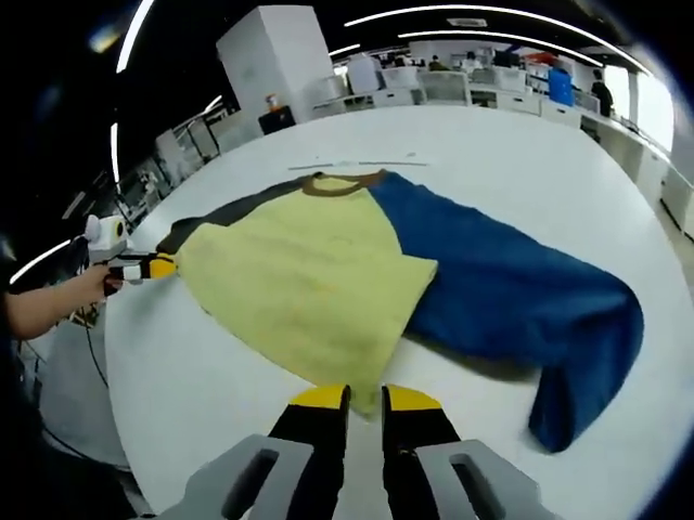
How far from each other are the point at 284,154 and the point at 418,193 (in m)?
0.463

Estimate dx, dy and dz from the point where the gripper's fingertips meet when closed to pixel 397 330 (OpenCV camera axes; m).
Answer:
(0.011, -0.024, 0.004)

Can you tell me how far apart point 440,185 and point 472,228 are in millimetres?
92

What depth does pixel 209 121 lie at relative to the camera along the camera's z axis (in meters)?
3.647

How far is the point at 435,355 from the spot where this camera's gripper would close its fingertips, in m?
0.036

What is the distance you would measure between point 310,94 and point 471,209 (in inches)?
113.82

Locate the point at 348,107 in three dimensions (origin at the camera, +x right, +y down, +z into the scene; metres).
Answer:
(-0.135, -2.095, 2.281)

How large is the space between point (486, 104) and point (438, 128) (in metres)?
1.865

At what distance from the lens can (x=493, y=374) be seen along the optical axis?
0.112m

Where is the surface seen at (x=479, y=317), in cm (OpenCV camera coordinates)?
(7.6, 2.6, 13.0)

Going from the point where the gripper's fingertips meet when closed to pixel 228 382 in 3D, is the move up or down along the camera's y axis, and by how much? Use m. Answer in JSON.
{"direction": "down", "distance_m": 0.029}

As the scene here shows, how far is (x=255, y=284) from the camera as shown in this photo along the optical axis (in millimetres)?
201

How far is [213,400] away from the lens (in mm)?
140

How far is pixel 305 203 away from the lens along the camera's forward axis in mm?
285

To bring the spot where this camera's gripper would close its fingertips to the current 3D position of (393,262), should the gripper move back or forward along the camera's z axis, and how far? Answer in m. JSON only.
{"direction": "forward", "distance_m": 0.043}

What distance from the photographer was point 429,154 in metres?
0.319

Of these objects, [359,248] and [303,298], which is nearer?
[303,298]

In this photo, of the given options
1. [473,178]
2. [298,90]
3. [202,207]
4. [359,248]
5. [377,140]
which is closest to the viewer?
[359,248]

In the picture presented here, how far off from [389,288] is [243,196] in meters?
0.393

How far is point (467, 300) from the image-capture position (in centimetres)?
14.2

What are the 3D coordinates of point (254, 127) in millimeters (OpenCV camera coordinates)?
(-1420, -2027, 2386)

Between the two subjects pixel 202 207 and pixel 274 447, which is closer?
pixel 274 447

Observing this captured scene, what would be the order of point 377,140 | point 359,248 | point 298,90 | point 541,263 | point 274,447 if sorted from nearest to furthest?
point 274,447 < point 541,263 < point 359,248 < point 377,140 < point 298,90

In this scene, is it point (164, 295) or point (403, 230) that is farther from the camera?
point (164, 295)

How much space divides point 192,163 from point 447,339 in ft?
20.069

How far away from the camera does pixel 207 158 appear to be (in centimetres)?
407.6

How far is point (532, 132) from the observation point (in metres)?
0.349
